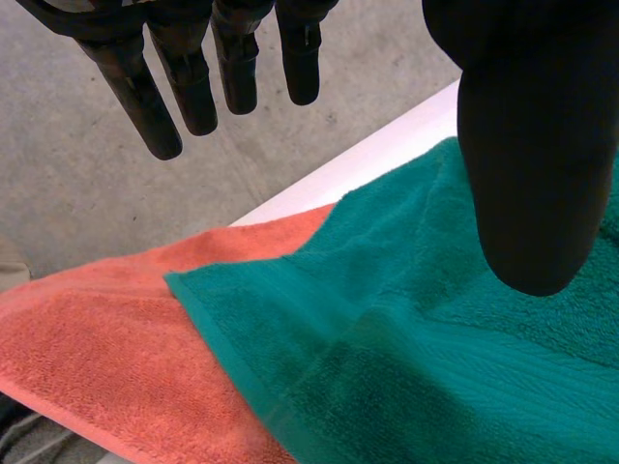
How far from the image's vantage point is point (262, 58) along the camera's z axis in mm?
697

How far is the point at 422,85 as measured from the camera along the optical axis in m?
0.856

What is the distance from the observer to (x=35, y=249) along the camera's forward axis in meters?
0.600

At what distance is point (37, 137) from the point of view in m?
0.576

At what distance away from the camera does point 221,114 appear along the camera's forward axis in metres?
0.684

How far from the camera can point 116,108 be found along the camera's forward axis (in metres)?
0.613

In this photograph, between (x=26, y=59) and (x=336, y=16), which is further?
(x=336, y=16)

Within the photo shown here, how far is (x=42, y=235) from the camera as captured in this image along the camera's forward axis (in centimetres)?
60.1

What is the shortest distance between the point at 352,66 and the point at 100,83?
46.8cm

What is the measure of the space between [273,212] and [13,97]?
0.421 meters

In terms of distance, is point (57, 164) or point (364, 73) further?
point (364, 73)

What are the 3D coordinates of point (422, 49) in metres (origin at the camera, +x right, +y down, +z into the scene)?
(0.248, -0.413, 0.839)

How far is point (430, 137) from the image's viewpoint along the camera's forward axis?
583 mm

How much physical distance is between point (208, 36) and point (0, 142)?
1.193 ft

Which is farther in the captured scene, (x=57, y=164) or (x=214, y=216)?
(x=214, y=216)

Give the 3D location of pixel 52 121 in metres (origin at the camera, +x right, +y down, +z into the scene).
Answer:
(-0.398, -0.176, 0.581)

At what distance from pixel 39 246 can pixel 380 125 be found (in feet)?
2.229

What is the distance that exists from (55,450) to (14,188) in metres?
0.469

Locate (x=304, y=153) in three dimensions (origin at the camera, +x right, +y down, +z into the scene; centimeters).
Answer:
(-1.3, -16.5, 76.5)

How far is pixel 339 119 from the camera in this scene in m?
0.785

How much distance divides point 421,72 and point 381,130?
0.180 m
